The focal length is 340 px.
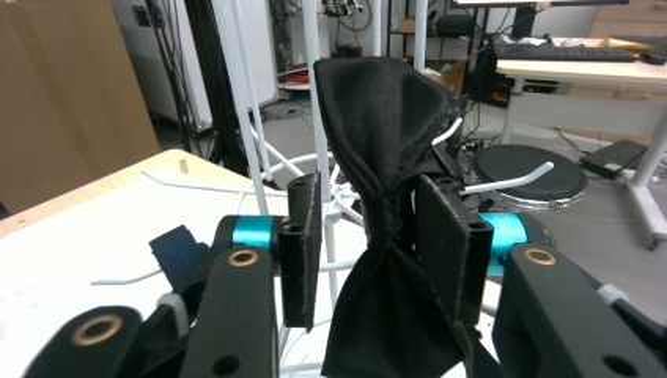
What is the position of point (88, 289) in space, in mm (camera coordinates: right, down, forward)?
(-288, 119, 399)

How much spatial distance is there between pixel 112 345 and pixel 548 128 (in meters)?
2.619

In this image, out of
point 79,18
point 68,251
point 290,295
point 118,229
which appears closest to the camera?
point 290,295

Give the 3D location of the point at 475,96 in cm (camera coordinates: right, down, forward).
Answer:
(111.4, -71.6, 267.3)

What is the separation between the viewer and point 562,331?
51 millimetres

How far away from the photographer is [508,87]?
2.534 metres

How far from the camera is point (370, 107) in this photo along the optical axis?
11.3 cm

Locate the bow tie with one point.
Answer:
[386,118]

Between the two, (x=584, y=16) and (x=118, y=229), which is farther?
(x=584, y=16)

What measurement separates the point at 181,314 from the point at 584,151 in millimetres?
2364

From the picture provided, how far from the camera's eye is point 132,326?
0.055 meters

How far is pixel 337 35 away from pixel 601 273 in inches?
113.03

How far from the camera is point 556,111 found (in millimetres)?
1531

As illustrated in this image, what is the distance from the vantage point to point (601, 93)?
1.508 meters

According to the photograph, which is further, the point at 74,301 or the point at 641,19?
the point at 641,19

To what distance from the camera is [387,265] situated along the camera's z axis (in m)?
0.099

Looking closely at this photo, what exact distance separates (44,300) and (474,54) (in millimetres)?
2617

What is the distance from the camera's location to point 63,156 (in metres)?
1.667
